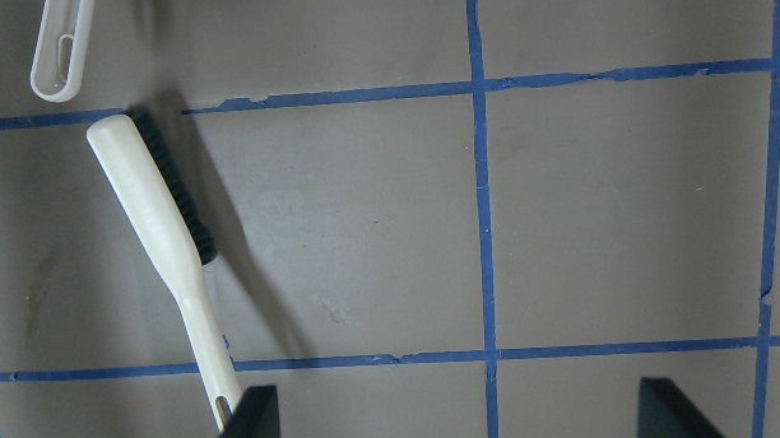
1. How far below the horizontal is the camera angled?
74 deg
